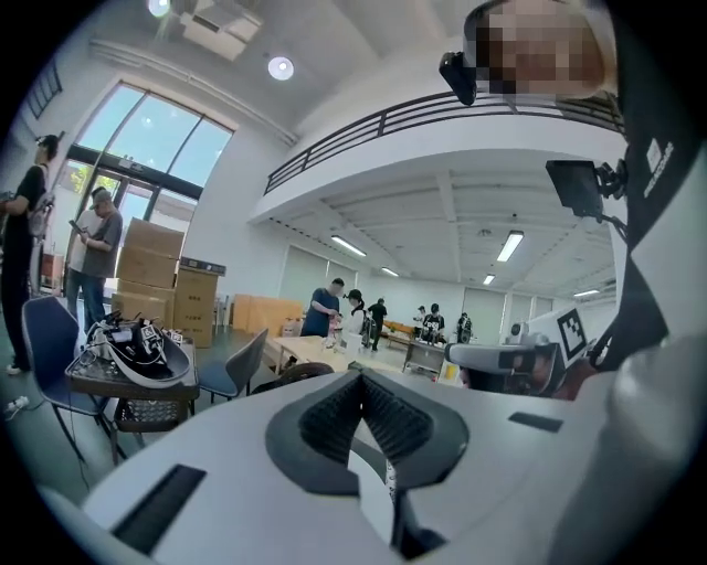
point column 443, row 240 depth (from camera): 300.8cm
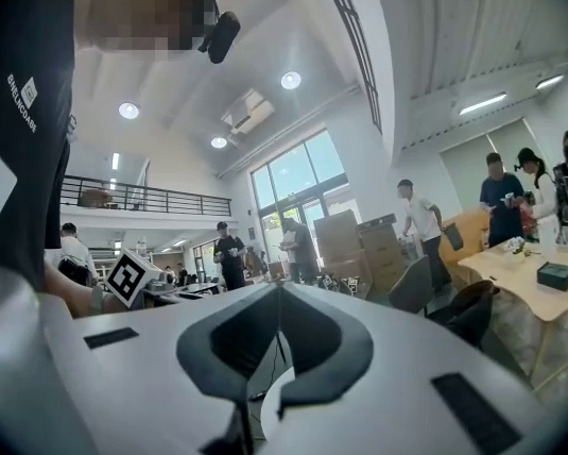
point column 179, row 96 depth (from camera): 306.8cm
